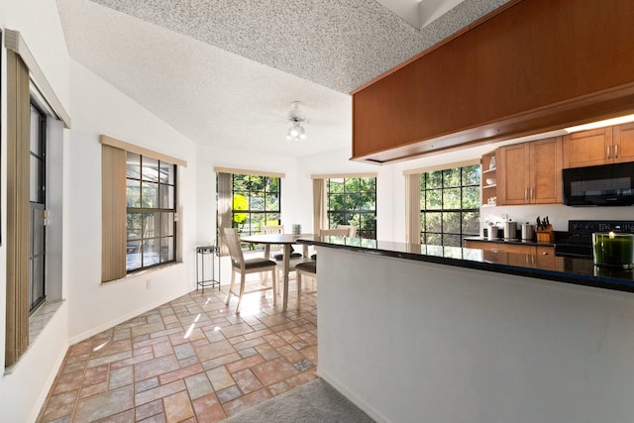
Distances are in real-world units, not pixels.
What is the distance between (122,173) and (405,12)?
314 centimetres

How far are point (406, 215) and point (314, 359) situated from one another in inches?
127

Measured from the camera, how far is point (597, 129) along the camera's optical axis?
2961mm

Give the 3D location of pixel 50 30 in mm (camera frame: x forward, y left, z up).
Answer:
(1896, 1775, 1206)

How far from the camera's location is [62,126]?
92.5 inches

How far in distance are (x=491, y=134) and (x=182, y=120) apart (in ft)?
11.8

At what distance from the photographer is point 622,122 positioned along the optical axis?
2.77 m

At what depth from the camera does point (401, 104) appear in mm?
1695

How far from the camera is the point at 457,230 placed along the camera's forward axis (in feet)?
14.6

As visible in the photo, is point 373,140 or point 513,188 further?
point 513,188

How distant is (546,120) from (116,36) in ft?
9.10

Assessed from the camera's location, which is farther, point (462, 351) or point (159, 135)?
point (159, 135)

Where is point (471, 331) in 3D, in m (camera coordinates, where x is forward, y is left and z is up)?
(1.21, -0.65, -0.51)

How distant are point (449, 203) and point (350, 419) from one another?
146 inches

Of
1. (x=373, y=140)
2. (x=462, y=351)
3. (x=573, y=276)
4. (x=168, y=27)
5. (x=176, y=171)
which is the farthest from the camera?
(x=176, y=171)

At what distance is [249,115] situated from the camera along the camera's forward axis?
3605 millimetres

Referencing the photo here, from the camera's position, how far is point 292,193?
19.5 feet

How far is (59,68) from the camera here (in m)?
2.23

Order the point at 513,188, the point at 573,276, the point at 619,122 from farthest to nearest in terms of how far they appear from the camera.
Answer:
the point at 513,188
the point at 619,122
the point at 573,276

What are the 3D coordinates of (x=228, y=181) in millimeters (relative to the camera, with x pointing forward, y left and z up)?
(5113, 1591, 533)

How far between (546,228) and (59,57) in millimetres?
5092

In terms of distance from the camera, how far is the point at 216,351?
2494mm

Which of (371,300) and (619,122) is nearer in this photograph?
(371,300)
